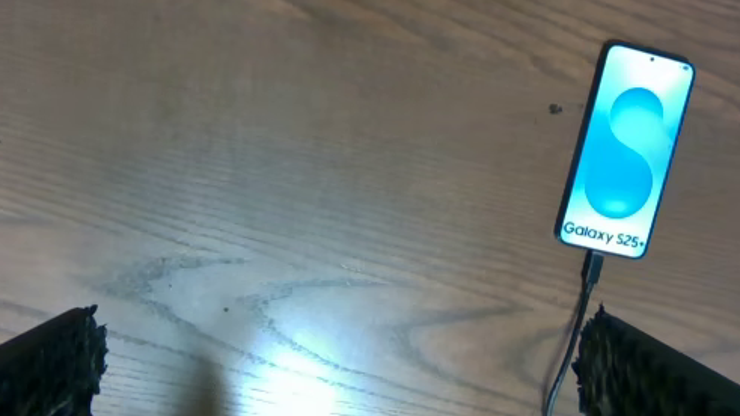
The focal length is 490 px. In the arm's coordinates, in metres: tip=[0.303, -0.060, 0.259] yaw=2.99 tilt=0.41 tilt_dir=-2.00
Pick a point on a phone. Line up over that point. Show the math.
Phone: at (639, 92)
Spot straight below the gripper: (299, 188)
Offset right in the image ≈ 0.259 m
Offset up in the image ≈ 0.075 m
Image right, in the arm's axes = (cos(yaw), sin(yaw)) = (cos(2.99), sin(2.99)) = (-0.989, 0.151)
Image up, in the arm's axes = (-sin(yaw), cos(yaw)) = (-0.151, -0.989)
Move = offset right × image right + offset up × image up = 0.259 × (-0.989, 0.151) + 0.075 × (-0.151, -0.989) = (-0.267, -0.035) m
Target = tip + move = (0.303, -0.060) + (-0.267, -0.035) = (0.036, -0.095) m
Distance to move = √((-0.267)² + (-0.035)²) = 0.269 m
Lined up to begin with (within 0.02 m)? 0.269 ≥ 0.02, so no
